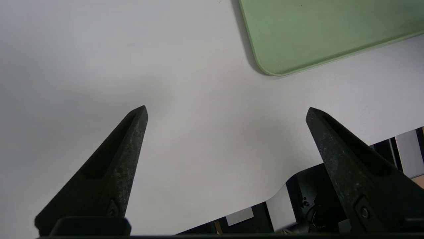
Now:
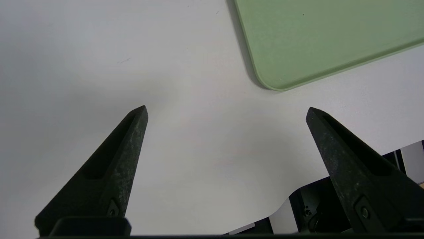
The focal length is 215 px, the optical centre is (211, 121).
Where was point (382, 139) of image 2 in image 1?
[377, 127]
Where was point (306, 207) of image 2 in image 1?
[304, 199]
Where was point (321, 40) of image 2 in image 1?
[319, 30]
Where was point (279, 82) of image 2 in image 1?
[278, 69]
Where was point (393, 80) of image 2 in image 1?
[387, 70]
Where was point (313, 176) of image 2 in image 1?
[309, 162]
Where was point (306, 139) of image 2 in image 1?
[304, 125]
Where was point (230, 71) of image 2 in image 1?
[232, 57]
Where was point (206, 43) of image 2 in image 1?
[209, 29]
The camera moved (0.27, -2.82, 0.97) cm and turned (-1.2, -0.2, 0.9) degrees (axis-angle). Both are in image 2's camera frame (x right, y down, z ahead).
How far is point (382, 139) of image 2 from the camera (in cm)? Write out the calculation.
Match in image 1: (377, 127)
Lens distortion: small
Without the rotation = (377, 127) rotated by (1.2, 0.2, -0.9) degrees = (378, 120)
Shift in y = 120 - 139 = -19 px
Pixels from centre = 120 - 121 = -1 px
Depth = (focal length · move down - pixels from centre · move ahead) / shift = (215 · (-2.82) - (-1) · 0.97) / (-19) = (-606.3 - (-0.97)) / (-19) = -605.33 / (-19) = 31.9 cm
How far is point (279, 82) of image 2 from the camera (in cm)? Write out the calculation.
Match in image 1: (278, 69)
Lens distortion: small
Without the rotation = (278, 69) rotated by (1.2, 0.2, -0.9) degrees = (278, 63)
Shift in y = 63 - 82 = -19 px
Pixels from centre = 63 - 121 = -58 px
Depth = (focal length · move down - pixels from centre · move ahead) / shift = (215 · (-2.82) - (-58) · 0.97) / (-19) = (-606.3 - (-56.26)) / (-19) = -550.04 / (-19) = 28.9 cm
